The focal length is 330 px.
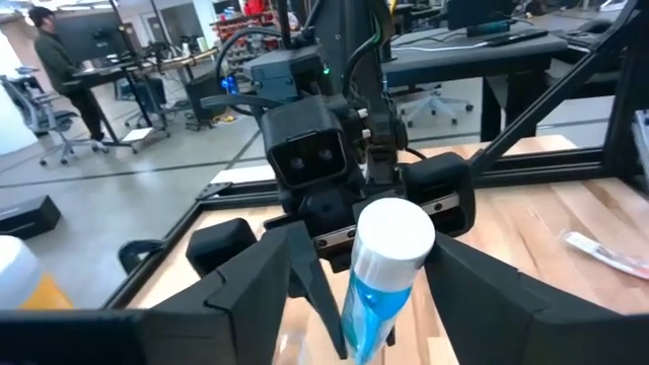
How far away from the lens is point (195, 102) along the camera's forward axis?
4.254m

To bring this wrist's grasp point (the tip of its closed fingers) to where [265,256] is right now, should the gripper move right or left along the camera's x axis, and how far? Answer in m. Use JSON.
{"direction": "left", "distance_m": 0.026}

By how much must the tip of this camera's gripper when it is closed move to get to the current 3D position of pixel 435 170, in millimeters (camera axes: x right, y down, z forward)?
(57, -28, 93)

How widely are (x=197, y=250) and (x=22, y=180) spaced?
5.037 metres

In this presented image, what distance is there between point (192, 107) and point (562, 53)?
4372mm

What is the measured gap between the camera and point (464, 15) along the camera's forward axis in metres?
1.025

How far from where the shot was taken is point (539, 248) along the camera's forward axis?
0.412 m

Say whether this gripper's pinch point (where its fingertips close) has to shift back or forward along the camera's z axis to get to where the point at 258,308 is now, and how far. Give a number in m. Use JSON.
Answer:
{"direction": "back", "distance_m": 0.036}

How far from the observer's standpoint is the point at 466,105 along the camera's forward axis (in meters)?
3.209

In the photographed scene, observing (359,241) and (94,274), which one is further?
(94,274)

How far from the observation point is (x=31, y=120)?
4.024 m

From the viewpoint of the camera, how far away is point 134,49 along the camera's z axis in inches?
154.19

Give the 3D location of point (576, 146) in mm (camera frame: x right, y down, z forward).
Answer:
(453, -72, 591)

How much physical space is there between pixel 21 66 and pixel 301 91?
5774mm

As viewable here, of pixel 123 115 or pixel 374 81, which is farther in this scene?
pixel 123 115

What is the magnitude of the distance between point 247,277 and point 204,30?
529.3 centimetres

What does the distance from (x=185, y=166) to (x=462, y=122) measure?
2.723 meters

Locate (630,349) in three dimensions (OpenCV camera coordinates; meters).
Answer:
(0.038, 0.021, 0.041)

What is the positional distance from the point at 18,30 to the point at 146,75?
1.673 m

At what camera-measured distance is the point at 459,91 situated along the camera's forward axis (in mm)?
3574

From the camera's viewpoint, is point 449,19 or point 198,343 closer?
point 198,343

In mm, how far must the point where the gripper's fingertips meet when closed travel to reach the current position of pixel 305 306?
321

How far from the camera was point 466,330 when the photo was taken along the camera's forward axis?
0.260 feet

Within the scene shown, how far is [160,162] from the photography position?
3526 mm

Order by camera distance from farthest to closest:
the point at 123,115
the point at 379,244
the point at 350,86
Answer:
the point at 123,115 → the point at 350,86 → the point at 379,244

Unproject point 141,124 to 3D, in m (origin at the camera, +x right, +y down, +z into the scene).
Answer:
(-2.540, -0.842, 4.460)

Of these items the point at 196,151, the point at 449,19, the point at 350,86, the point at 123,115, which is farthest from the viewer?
the point at 123,115
